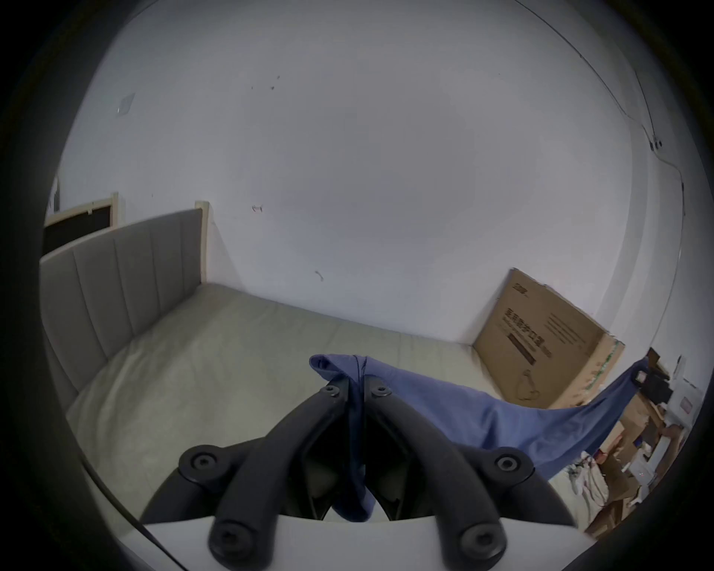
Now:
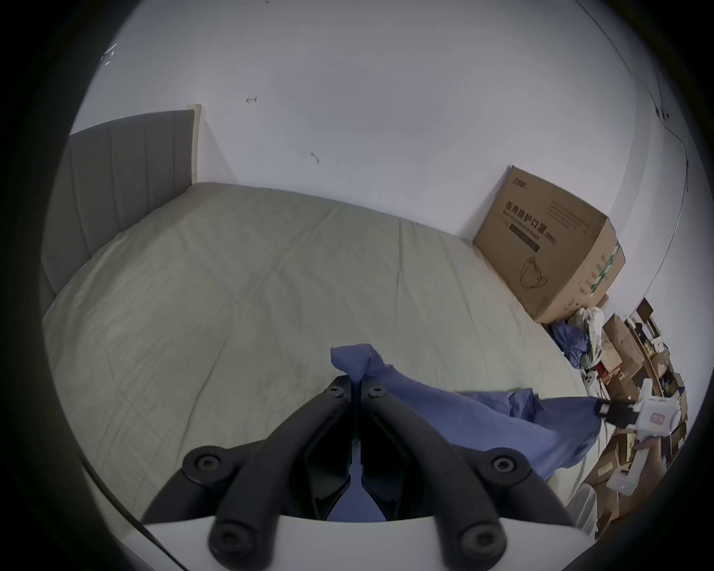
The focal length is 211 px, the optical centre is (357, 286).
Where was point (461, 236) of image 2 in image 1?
[460, 342]
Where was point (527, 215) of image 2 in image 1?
[526, 326]
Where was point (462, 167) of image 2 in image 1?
[463, 279]
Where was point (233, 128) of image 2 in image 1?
[240, 236]
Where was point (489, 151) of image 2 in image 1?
[491, 258]
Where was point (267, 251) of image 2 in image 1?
[272, 399]
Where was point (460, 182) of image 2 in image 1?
[460, 294]
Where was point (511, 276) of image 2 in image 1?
[506, 386]
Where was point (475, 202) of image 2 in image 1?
[475, 309]
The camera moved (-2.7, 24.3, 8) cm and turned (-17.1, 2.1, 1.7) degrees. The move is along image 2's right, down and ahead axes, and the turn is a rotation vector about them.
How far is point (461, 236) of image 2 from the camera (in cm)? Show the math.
In image 1: (460, 342)
Lens distortion: too large to triangulate
Depth by eye ≈ 107.6 cm
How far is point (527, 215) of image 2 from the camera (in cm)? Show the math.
In image 1: (526, 326)
Lens distortion: too large to triangulate
Depth by eye ≈ 70.6 cm
